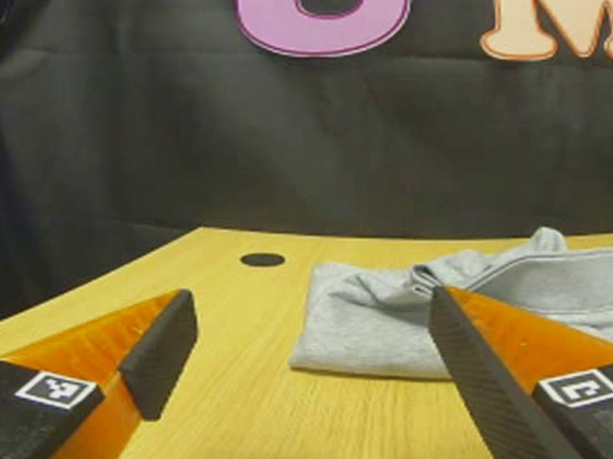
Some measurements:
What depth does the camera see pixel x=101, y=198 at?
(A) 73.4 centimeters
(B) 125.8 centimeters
(A) 73.4 centimeters
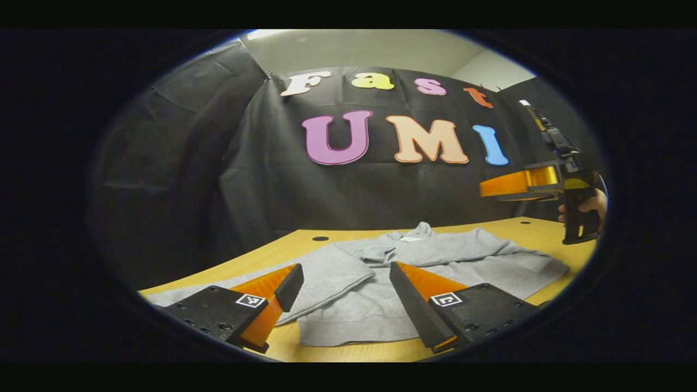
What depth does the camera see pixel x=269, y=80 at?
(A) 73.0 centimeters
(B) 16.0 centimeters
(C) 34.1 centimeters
(A) 73.0 centimeters
